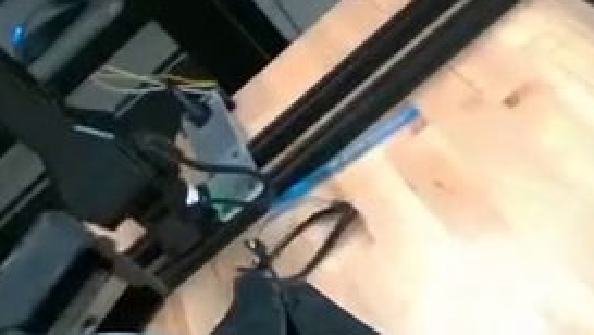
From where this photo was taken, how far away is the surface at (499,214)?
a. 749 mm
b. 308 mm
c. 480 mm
c
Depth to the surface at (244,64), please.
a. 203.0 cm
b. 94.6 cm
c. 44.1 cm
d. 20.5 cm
b
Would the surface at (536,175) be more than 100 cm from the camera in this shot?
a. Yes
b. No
b
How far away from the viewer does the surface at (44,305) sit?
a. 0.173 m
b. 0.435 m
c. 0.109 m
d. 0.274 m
a
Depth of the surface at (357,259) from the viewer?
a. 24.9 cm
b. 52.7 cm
b
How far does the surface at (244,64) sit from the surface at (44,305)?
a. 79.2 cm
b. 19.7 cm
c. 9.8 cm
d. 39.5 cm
a
